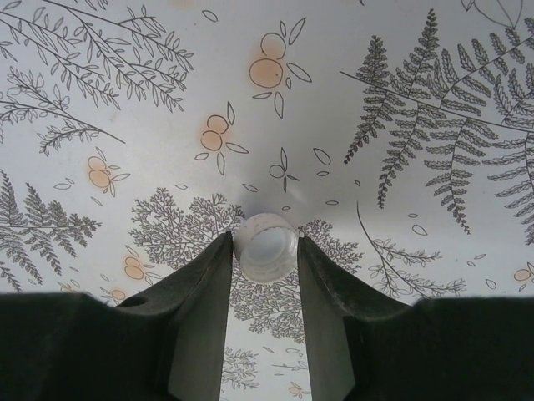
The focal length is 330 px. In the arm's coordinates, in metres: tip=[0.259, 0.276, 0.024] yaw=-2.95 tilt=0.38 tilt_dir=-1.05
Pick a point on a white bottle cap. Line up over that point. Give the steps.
White bottle cap: pixel (265, 246)
Going straight down, the gripper lands at: (264, 241)
Offset right in the image ≈ 0.000 m
Offset up in the image ≈ 0.001 m
Image right, in the arm's axes = (cos(yaw), sin(yaw)) = (cos(-2.95), sin(-2.95)) = (-0.982, -0.190)
Image up, in the arm's axes = (-sin(yaw), cos(yaw)) = (0.190, -0.982)
Move = offset right × image right + offset up × image up = 0.000 × (-0.982, -0.190) + 0.001 × (0.190, -0.982) = (0.000, -0.001) m
Goal = tip + move = (0.259, 0.276) + (0.000, -0.001) = (0.259, 0.275) m
Length of the move = √(0.000² + (-0.001)²) = 0.001 m
Lined up before the move (within 0.02 m)? 0.001 < 0.02, so yes
